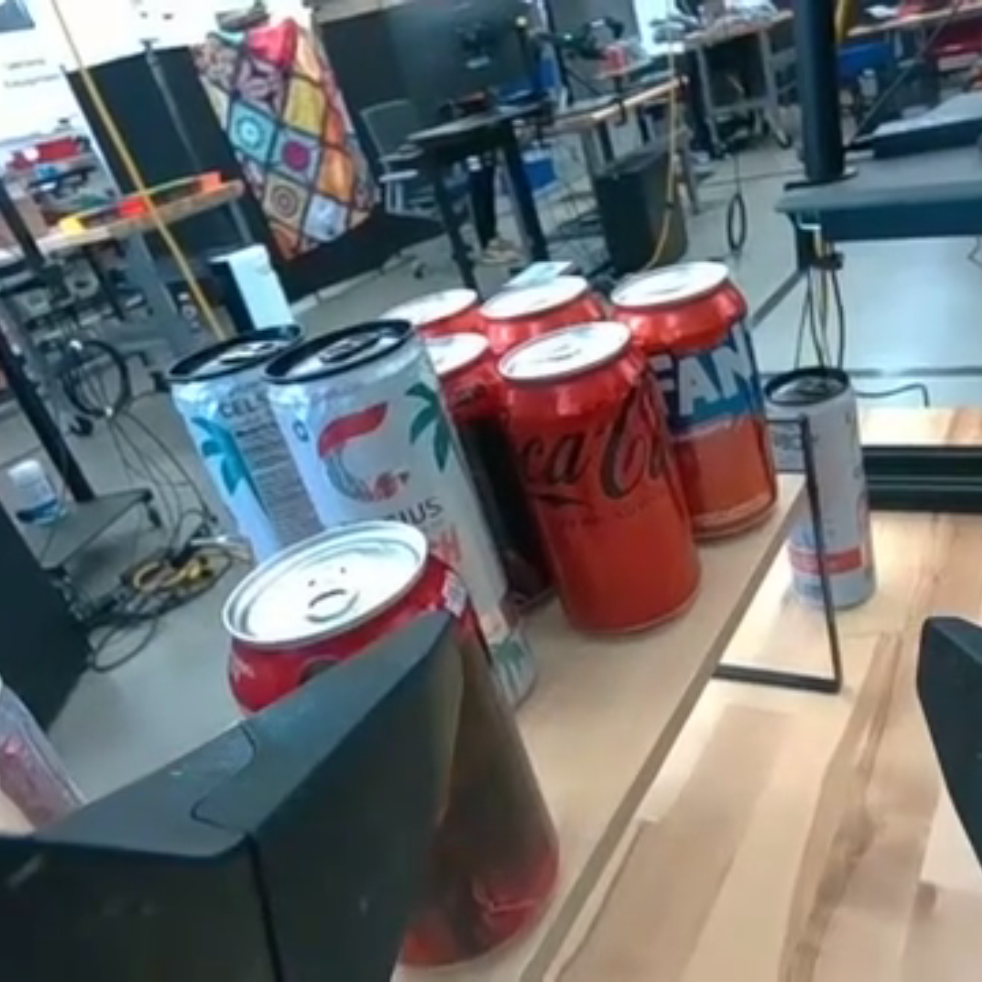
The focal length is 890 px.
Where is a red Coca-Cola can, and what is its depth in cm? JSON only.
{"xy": [587, 426], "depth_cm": 33.7}
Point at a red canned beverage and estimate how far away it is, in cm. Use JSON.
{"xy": [527, 312], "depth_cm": 41.9}
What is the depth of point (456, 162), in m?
4.042
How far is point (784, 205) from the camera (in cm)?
106.2
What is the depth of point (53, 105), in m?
4.602
